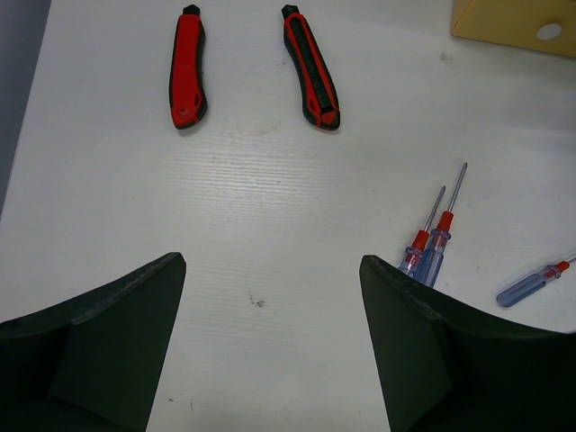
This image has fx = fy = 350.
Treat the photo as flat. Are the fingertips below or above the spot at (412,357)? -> In the photo, the fingertips are above the spot at (412,357).
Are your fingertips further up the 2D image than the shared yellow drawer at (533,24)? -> No.
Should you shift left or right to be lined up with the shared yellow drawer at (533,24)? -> That's right.
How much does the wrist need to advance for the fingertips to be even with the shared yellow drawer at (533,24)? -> The shared yellow drawer at (533,24) is 0.317 meters ahead.
